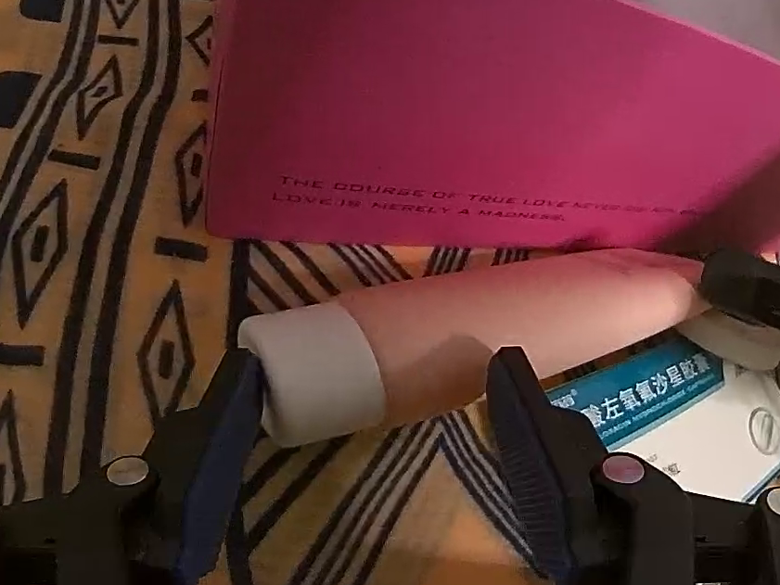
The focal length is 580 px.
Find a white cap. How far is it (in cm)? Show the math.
Position in the image: (326, 388)
Opposite edges: (296, 309), (330, 437)
Apparent span = sqrt((330 - 296)^2 + (437 - 309)^2) = 132 px
Real span ≈ 2.9 cm
Depth = focal length * real span / apparent span = 580 * 2.9 / 132 = 12.7 cm
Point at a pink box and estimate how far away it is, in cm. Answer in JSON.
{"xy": [491, 20], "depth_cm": 11.2}
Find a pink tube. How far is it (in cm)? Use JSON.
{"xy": [402, 350], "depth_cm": 12.5}
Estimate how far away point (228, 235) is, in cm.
17.0
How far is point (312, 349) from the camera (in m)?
0.119
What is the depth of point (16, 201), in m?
0.151
